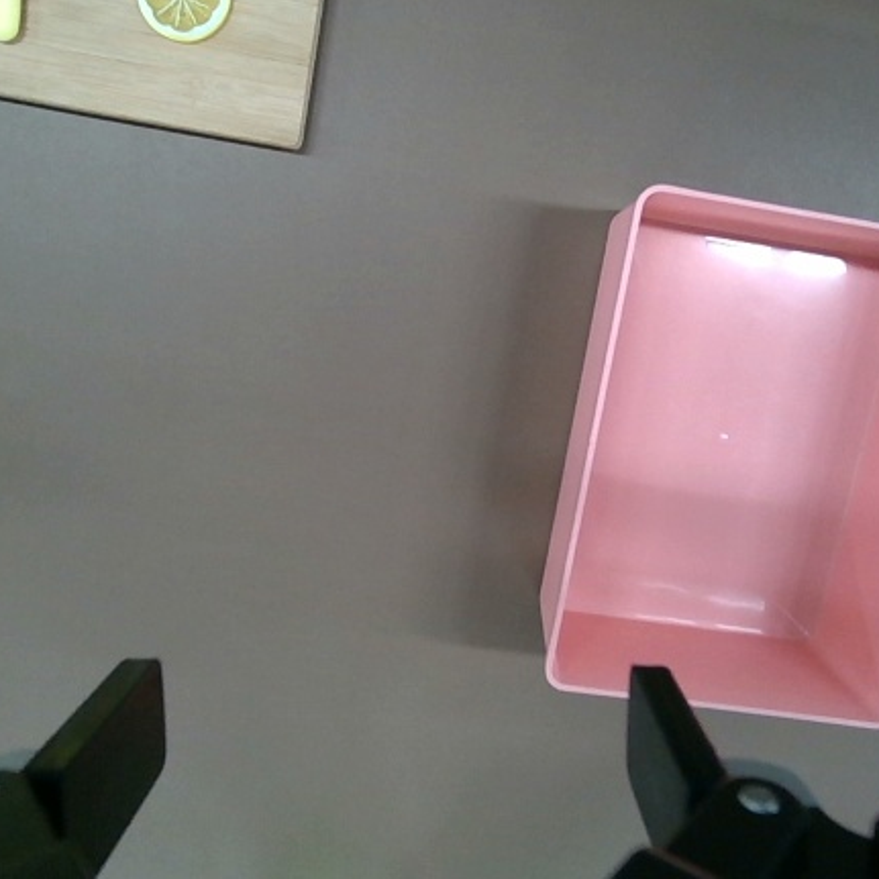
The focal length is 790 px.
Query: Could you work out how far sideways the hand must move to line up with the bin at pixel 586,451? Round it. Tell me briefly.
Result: Estimate: 10 centimeters to the right.
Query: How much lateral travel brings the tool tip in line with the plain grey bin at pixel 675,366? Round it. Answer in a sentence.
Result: I can't see the plain grey bin here.
